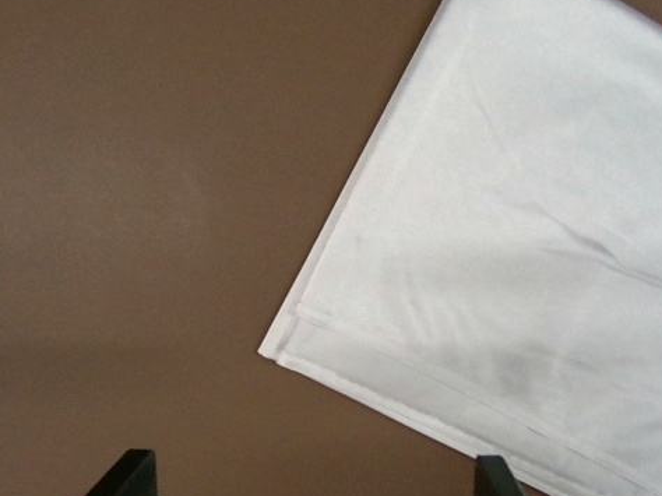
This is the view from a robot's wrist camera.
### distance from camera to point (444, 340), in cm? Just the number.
40.5

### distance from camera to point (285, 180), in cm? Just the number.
40.0

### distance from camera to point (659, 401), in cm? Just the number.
41.4

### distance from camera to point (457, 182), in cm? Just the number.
40.4

